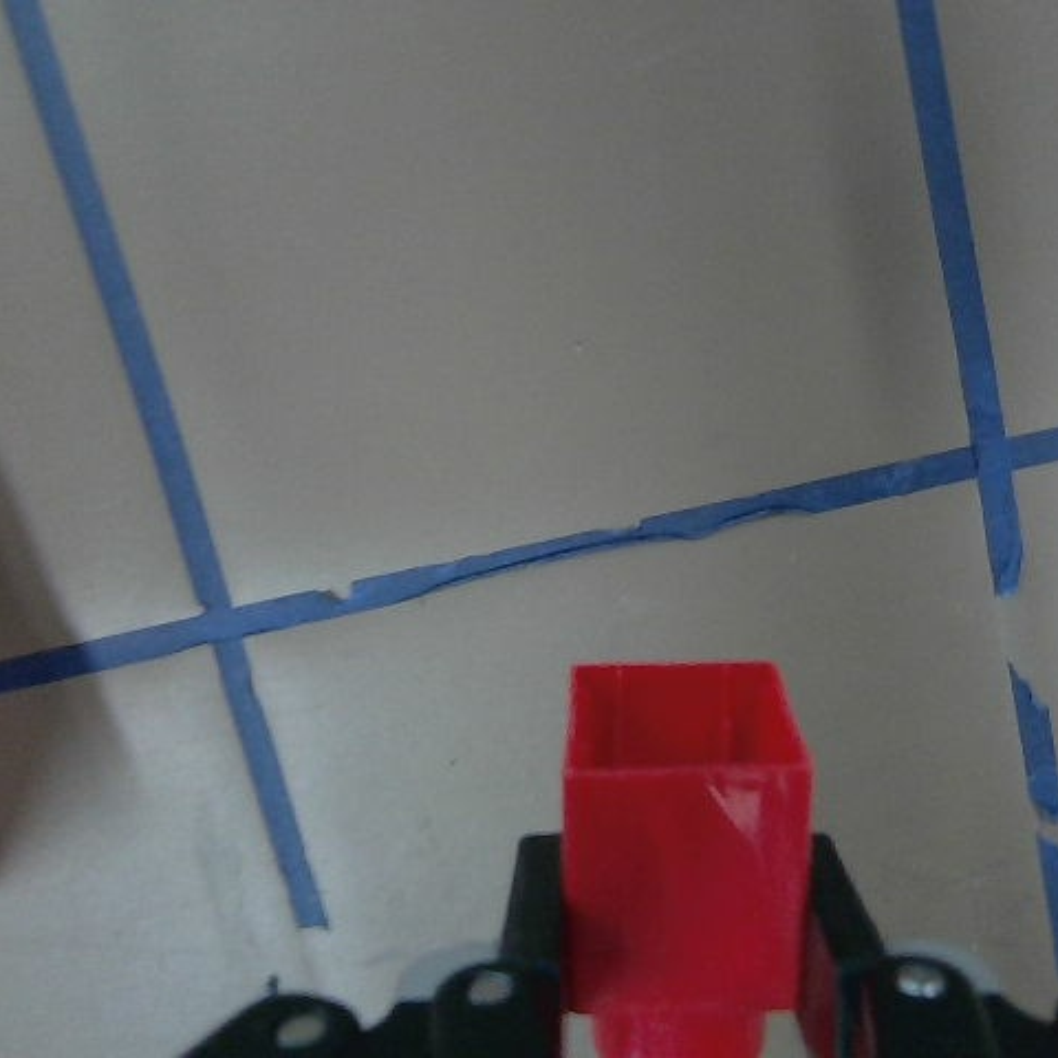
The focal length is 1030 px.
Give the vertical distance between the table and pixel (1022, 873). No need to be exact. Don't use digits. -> Zero centimetres.
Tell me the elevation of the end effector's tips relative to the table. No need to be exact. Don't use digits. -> Fifteen centimetres.
